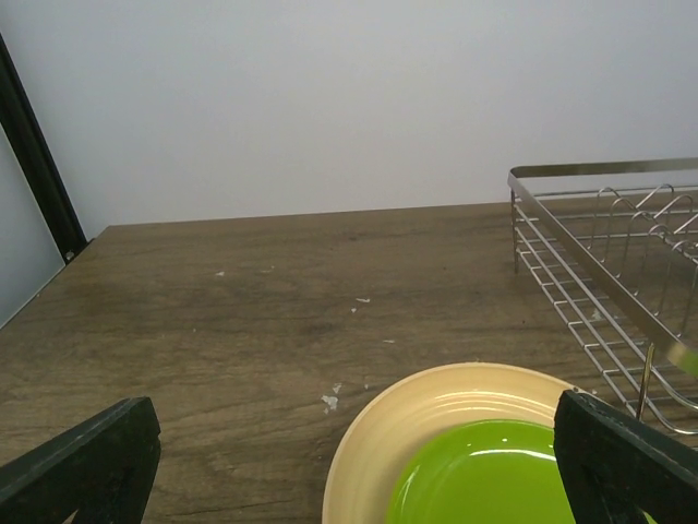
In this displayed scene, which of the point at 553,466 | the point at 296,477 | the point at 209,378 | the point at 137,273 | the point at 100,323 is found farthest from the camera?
the point at 137,273

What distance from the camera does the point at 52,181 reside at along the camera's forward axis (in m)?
0.600

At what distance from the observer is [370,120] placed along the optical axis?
1.943ft

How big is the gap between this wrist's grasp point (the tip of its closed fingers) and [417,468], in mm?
167

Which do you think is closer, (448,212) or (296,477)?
(296,477)

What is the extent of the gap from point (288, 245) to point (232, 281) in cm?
10.1

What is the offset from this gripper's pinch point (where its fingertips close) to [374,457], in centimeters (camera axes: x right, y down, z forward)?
(1.2, 7.7, 15.2)

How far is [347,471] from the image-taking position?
23.4 centimetres

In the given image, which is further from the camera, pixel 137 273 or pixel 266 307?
pixel 137 273

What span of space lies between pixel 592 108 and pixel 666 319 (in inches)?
13.05

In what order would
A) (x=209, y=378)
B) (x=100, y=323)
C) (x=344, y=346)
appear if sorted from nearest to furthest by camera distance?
(x=209, y=378) < (x=344, y=346) < (x=100, y=323)

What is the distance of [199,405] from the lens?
1.130 ft

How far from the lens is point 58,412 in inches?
13.61

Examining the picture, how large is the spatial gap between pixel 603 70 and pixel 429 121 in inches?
9.47

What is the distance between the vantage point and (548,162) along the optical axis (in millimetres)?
634

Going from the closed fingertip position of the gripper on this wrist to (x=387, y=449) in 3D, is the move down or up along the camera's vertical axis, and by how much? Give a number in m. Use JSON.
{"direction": "down", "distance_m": 0.075}

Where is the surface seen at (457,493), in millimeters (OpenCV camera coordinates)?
(57, 125, 233)

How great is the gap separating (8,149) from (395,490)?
2.090ft

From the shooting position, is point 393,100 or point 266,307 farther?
point 393,100

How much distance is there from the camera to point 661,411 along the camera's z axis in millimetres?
319

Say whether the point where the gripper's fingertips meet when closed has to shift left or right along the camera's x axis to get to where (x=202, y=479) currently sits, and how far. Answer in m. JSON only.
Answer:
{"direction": "left", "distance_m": 0.104}

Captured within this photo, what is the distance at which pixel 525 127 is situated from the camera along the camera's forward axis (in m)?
0.605

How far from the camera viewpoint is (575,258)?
12.37 inches

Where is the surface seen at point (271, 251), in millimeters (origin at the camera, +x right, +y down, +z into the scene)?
(-108, -19, 564)

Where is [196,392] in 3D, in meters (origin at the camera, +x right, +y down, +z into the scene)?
(-0.132, 0.106, 0.357)

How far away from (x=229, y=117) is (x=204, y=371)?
362 millimetres

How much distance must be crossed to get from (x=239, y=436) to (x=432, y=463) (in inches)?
5.97
